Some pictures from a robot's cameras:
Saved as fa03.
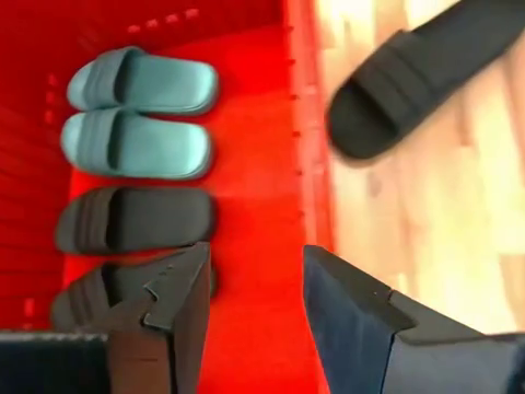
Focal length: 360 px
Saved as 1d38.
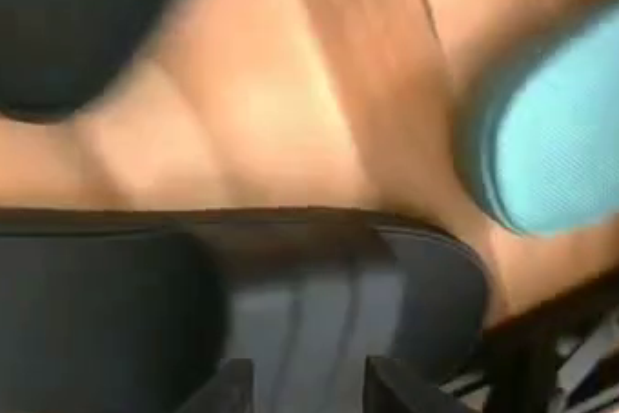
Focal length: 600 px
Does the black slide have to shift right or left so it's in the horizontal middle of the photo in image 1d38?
Right

